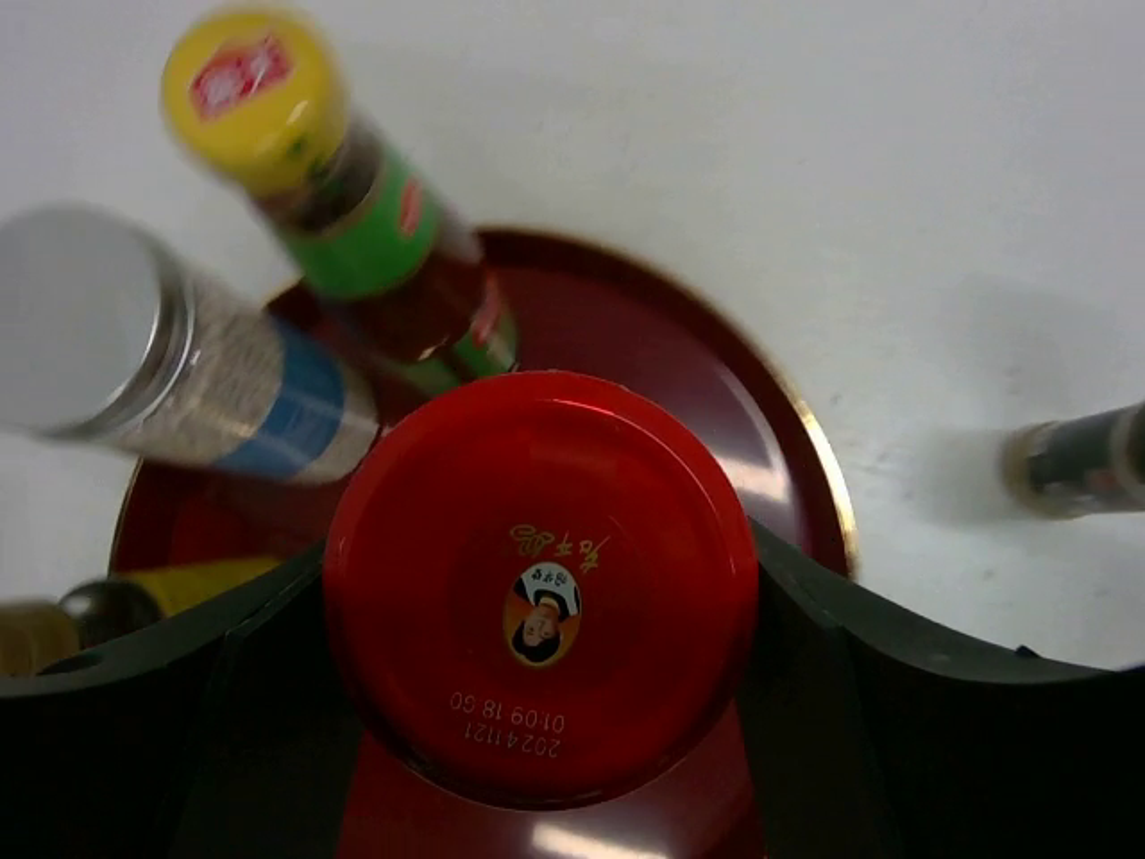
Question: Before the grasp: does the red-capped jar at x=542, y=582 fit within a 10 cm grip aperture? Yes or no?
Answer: yes

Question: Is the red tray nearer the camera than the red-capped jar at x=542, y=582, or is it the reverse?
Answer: the red-capped jar

